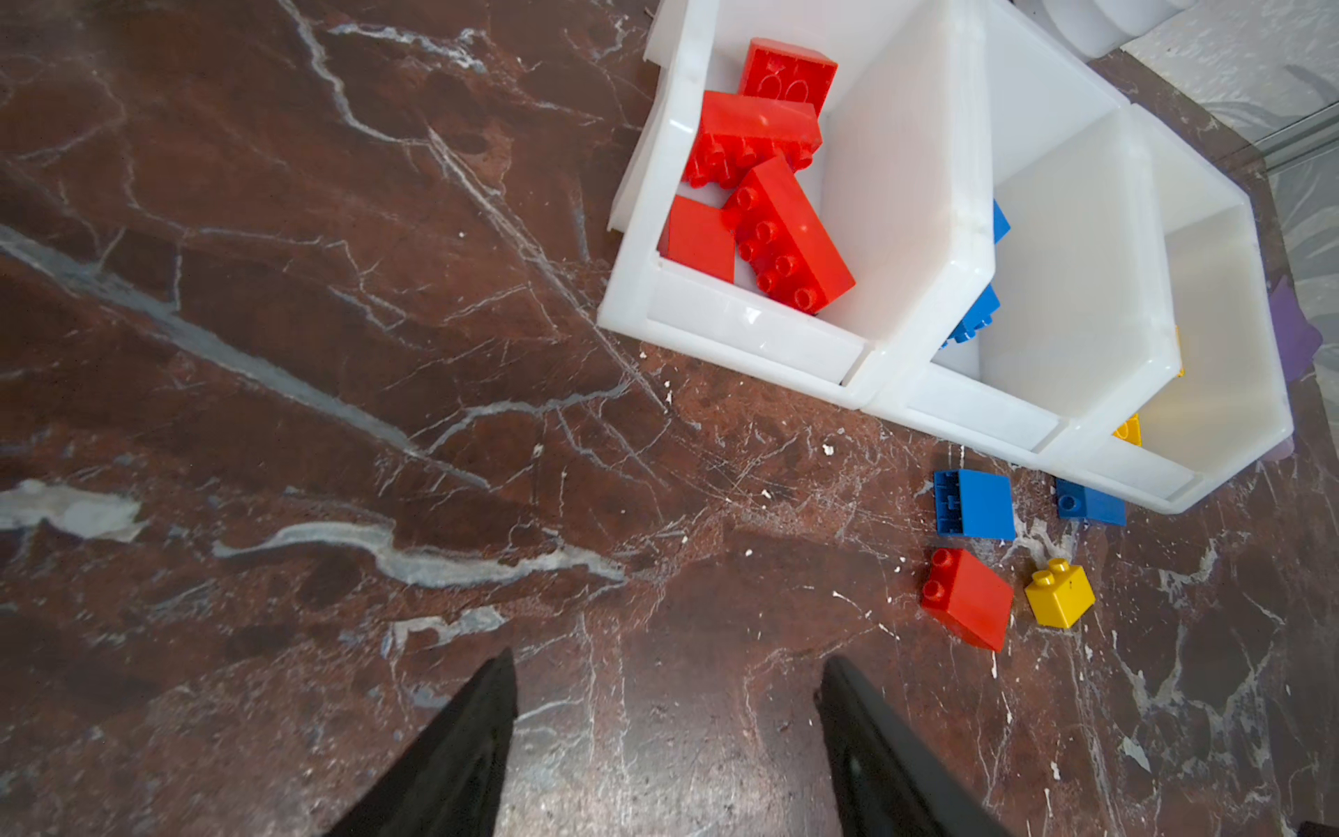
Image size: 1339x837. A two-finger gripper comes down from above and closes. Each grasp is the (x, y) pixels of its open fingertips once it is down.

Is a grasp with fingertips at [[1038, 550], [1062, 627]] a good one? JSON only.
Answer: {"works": true}

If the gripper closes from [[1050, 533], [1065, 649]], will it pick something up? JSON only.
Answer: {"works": true}

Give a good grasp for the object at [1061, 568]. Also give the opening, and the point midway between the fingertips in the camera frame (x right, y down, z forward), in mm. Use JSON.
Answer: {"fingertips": [[1032, 548], [1065, 631]], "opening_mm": 47, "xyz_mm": [216, 92, 266]}

